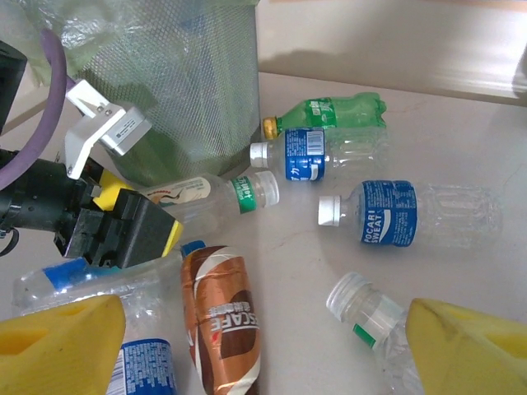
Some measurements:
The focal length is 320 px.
[request] If the robot must leave behind whichever item appears nearer the bottom of the photo, which of the Pocari Sweat bottle seen at (x=403, y=212) or the green bottle seen at (x=329, y=111) does it take? Answer in JSON.
[reply] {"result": "the green bottle"}
[request] Were the blue-label bottle seen at (x=317, y=154) swapped with the copper coffee bottle seen at (x=222, y=321), would the blue-label bottle seen at (x=317, y=154) move toward the right side of the frame? Answer in JSON.
[reply] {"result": "no"}
[request] After flipping this image so top swaps with bottom, is the Pocari Sweat bottle seen at (x=403, y=212) on the left or right? Answer in JSON.
[reply] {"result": "right"}
[request] To widen the gap between the blue-label bottle seen at (x=317, y=154) and the Pocari Sweat bottle seen at (x=403, y=212) by nudging only the Pocari Sweat bottle seen at (x=403, y=212), which side of the Pocari Sweat bottle seen at (x=403, y=212) do you touch, left or right, in the camera's view? Answer in JSON.
[reply] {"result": "left"}
[request] In a Ken Burns effect going from the green bottle seen at (x=329, y=111) to the copper coffee bottle seen at (x=222, y=321), does the view drift right or left? Answer in JSON.
[reply] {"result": "left"}
[request] Would the copper coffee bottle seen at (x=222, y=321) need a longer hook than the green bottle seen at (x=329, y=111) to pull it in to the camera? Answer in JSON.
[reply] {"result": "no"}
